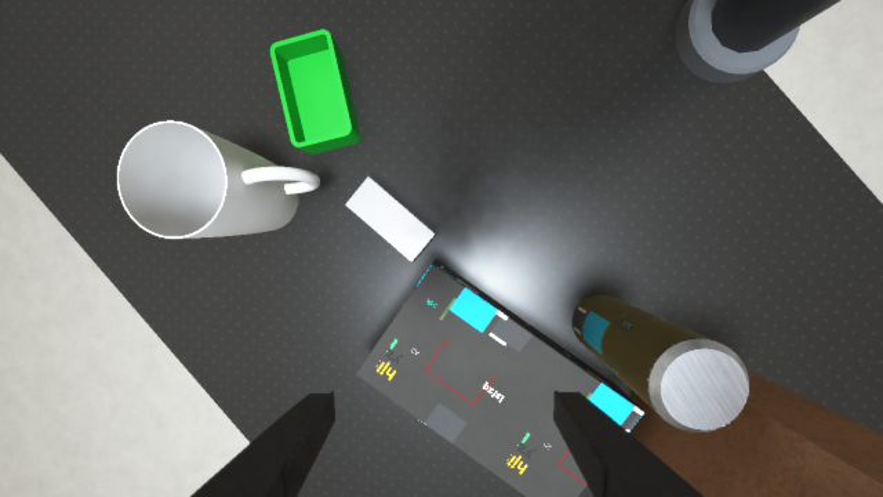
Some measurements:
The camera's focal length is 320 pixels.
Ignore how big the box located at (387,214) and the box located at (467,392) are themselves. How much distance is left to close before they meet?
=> 0.015 meters
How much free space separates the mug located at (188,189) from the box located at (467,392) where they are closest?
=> 0.117 meters
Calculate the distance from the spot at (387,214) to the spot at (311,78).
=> 0.155 meters
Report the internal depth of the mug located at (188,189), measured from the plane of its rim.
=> 0.102 meters
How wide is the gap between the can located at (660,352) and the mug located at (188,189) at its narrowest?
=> 0.255 meters
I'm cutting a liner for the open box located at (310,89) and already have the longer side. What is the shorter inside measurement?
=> 0.050 meters
